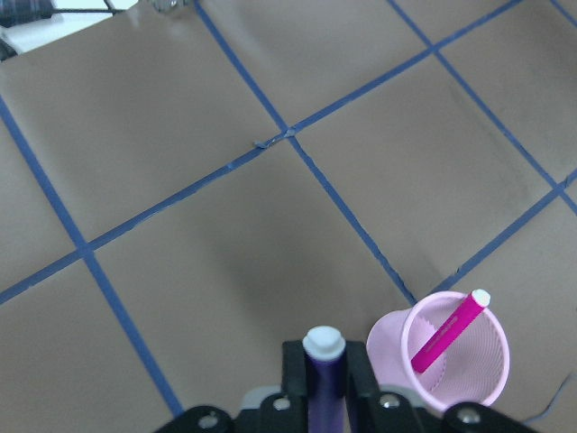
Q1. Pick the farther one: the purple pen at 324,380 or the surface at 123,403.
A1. the surface at 123,403

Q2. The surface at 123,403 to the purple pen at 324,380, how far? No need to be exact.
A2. 0.30 m

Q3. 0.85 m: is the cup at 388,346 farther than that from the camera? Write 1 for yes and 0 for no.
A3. 0

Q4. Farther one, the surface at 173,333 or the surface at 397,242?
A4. the surface at 397,242

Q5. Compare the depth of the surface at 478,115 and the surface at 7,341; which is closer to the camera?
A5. the surface at 7,341

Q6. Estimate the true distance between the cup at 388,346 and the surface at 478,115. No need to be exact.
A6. 0.34 m

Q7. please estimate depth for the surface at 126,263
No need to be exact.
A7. 0.41 m

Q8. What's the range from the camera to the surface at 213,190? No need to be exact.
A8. 0.44 m

